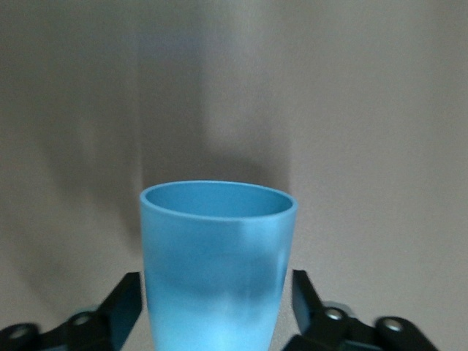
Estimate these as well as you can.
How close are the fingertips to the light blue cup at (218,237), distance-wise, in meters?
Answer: 0.062 m.
